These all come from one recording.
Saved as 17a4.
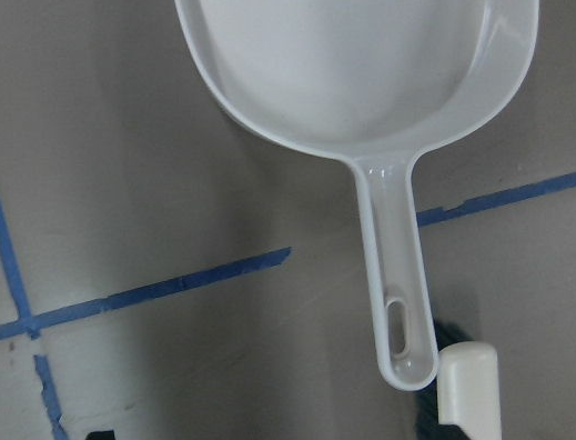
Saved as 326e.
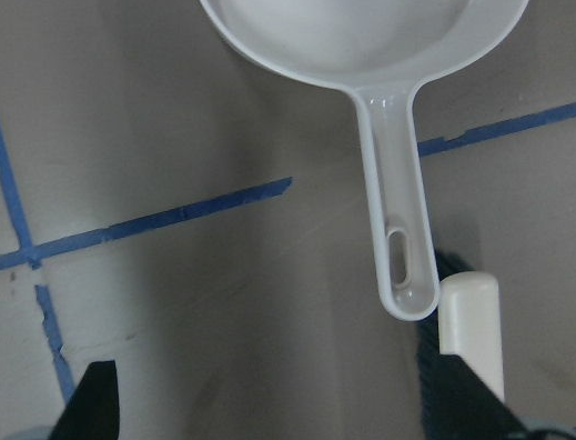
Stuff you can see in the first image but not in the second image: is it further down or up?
Up
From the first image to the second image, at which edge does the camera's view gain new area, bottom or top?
Bottom
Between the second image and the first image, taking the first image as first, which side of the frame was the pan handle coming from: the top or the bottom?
The bottom
